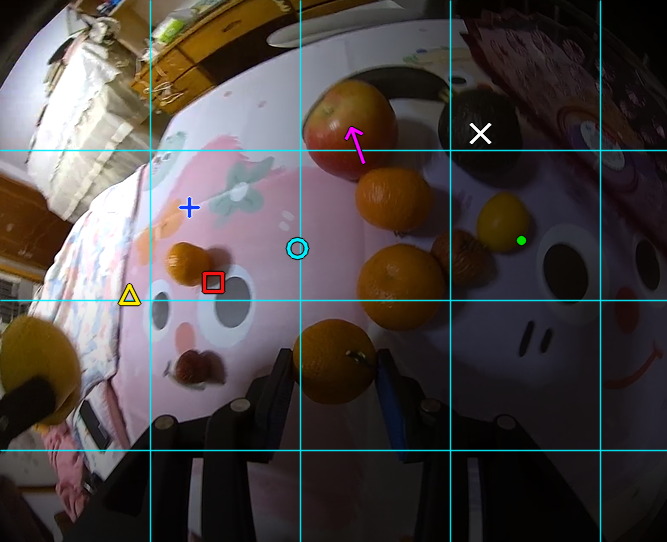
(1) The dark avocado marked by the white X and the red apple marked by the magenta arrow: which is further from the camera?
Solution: the red apple
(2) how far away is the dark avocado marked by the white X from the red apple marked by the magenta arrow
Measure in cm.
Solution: approximately 7 centimeters
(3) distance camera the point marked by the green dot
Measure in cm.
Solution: approximately 12 centimeters
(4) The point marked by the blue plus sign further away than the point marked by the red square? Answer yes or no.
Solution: yes
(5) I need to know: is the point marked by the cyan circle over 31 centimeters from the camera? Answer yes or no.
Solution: no
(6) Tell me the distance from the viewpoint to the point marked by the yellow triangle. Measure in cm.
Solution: approximately 27 centimeters
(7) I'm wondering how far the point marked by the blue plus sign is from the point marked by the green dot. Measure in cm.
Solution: approximately 30 centimeters
